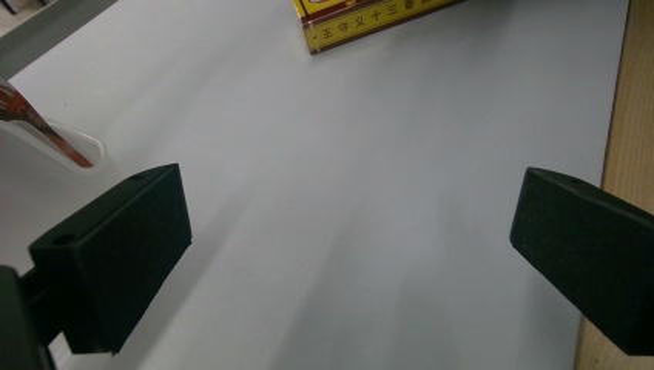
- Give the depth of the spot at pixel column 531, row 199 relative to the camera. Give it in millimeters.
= 86
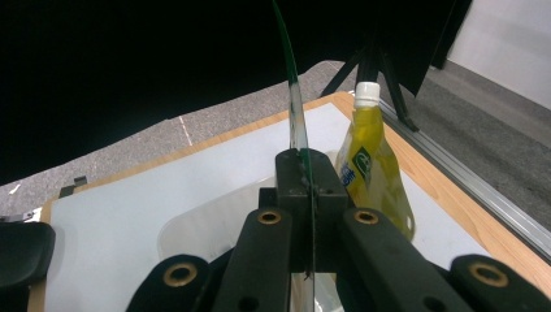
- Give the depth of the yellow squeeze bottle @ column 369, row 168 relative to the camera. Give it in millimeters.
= 221
